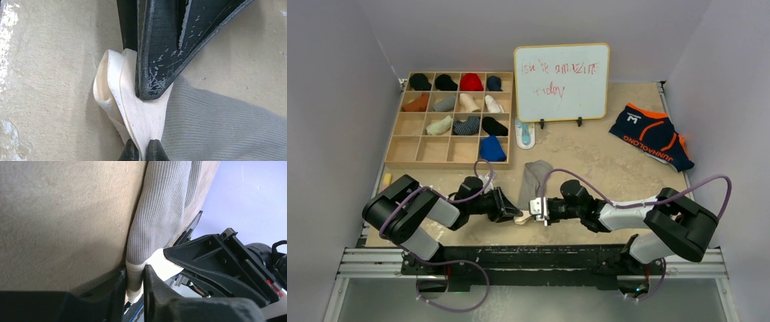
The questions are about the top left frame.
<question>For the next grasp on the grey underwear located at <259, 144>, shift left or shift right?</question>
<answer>right</answer>
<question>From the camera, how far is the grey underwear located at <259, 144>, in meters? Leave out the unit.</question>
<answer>0.190</answer>
